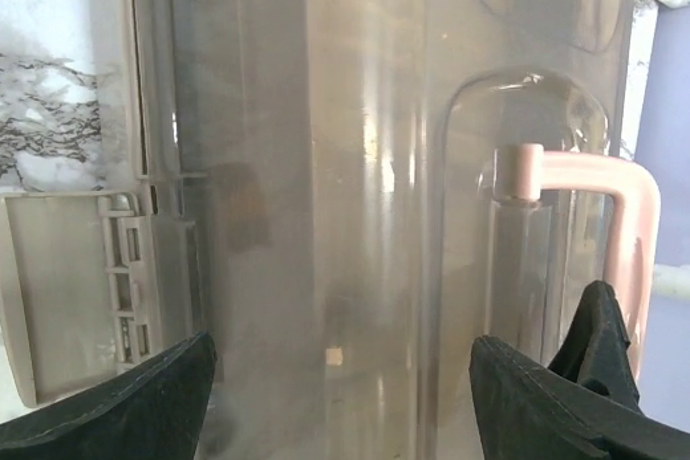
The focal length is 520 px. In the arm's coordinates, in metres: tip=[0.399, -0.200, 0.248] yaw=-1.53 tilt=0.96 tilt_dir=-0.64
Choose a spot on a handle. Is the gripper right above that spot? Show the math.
Handle: at (621, 179)
Where the gripper would land: (110, 262)
Gap right in the image ≈ 0.125 m
Gap up in the image ≈ 0.048 m
Image right, in the arm's axes = (cos(yaw), sin(yaw)) = (cos(-1.53), sin(-1.53)) = (0.041, -0.999)
Image up, in the arm's axes = (-sin(yaw), cos(yaw)) = (0.999, 0.041)
Move = gap right · image right + gap up · image up = 0.125 · (0.041, -0.999) + 0.048 · (0.999, 0.041) = (0.053, -0.123) m
Target = tip + move = (0.399, -0.200) + (0.053, -0.123) = (0.452, -0.323) m
Distance to move = √(0.053² + (-0.123)²) = 0.134 m
Lined up (within 0.02 m)? 0.134 ≥ 0.02, so no
